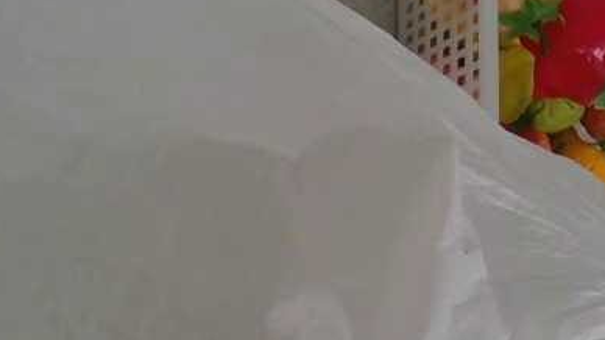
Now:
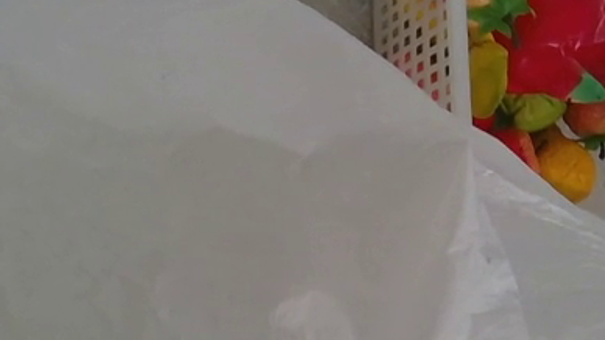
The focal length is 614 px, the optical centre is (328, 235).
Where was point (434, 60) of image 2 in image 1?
[461, 63]
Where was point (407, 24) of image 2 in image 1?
[434, 25]
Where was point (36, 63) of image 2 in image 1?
[71, 58]
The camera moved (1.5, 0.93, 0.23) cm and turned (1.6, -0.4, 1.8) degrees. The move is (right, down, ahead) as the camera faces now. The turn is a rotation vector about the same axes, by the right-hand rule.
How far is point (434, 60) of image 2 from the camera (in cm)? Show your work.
In image 1: (461, 63)
Lens distortion: small
Corrected for the turn = (461, 63) rotated by (-1.6, 0.4, -1.8) degrees = (459, 77)
Disparity in x = 459 - 434 = 25 px
Pixels from centre = 459 - 328 = 131 px
Depth = (focal length * move right - pixels from centre * move ahead) / disparity = (614 * 1.5 - 131 * 0.23) / 25 = (921 - 30.13) / 25 = 890.87 / 25 = 35.6 cm
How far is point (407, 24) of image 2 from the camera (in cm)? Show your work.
In image 1: (434, 25)
Lens distortion: small
Corrected for the turn = (434, 25) rotated by (-1.6, 0.4, -1.8) degrees = (431, 40)
Disparity in x = 431 - 407 = 24 px
Pixels from centre = 431 - 328 = 103 px
Depth = (focal length * move right - pixels from centre * move ahead) / disparity = (614 * 1.5 - 103 * 0.23) / 24 = (921 - 23.69) / 24 = 897.31 / 24 = 37.4 cm
